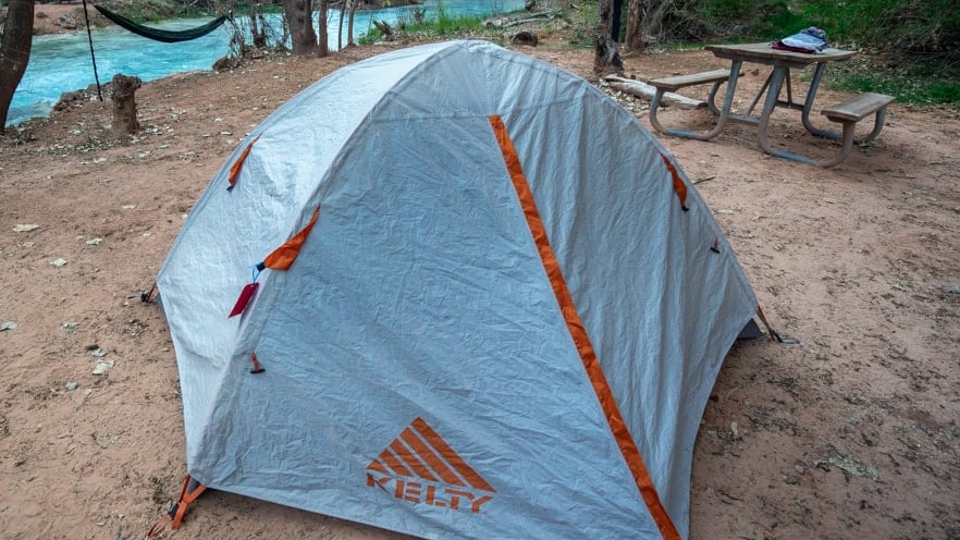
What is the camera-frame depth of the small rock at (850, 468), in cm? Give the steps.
Edge pixels: (816, 461), (877, 475)
Physical size across the line of sight ≈ 23.2 cm
Size in the image = √((877 − 816)² + (475 − 461)²) = 63 px
Focal length ≈ 600 px
Depth = focal length × physical size ÷ size in the image = 600 × 23.2 ÷ 63 = 221.0 cm
